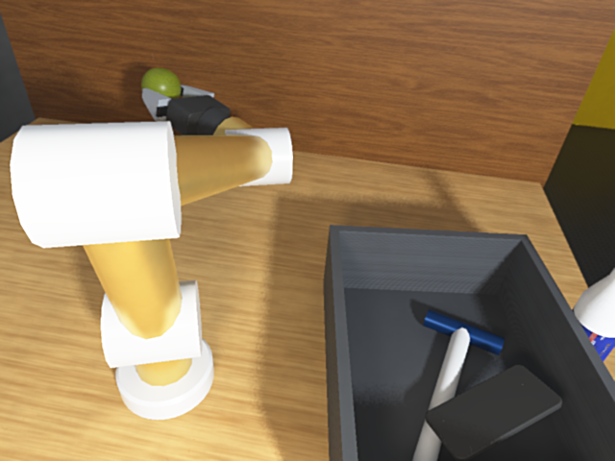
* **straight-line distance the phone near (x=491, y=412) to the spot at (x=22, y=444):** 21.2 inches
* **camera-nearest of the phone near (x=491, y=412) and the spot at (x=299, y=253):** the phone near (x=491, y=412)
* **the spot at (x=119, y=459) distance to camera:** 20.3 inches
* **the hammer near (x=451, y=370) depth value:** 23.7 inches
